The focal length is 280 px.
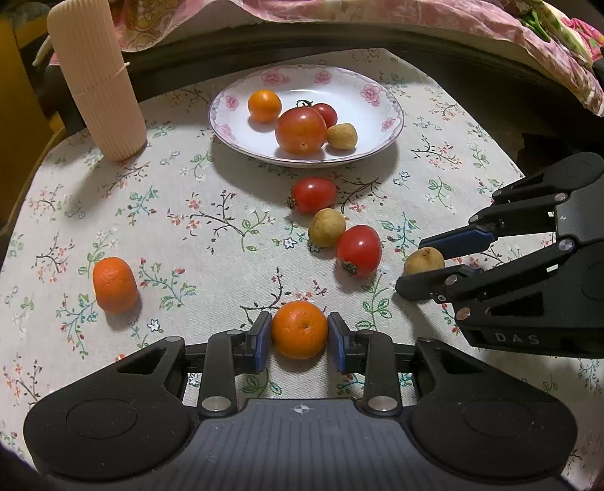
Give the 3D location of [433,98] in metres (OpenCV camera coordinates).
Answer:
(0.177, -0.210, 0.306)

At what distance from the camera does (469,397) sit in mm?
54

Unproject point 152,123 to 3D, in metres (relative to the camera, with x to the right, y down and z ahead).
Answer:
(-0.177, -0.157, 0.276)

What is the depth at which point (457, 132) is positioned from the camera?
27.0cm

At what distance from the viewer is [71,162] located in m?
0.245

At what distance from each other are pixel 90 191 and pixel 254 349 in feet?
0.811

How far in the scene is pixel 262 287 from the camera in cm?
18.0

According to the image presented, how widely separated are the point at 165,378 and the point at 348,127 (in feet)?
0.735

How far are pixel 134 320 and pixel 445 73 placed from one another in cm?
50.4

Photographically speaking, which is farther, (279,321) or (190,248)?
(190,248)

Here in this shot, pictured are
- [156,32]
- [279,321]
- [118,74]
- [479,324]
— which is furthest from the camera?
[156,32]

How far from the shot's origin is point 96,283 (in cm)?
14.0

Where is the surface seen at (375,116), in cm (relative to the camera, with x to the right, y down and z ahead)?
(7.4, -14.0, 25.4)

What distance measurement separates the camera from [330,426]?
0.051m

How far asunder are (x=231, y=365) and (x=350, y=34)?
1.248 ft

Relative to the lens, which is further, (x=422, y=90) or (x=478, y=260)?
(x=422, y=90)

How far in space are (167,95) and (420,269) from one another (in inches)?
12.82

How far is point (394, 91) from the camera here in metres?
0.309

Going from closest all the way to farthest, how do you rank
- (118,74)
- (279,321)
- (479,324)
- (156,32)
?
1. (479,324)
2. (279,321)
3. (118,74)
4. (156,32)

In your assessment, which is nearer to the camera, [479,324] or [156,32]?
[479,324]

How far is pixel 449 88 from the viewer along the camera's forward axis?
1.183 feet

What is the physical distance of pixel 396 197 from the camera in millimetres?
218

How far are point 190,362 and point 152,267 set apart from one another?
118mm
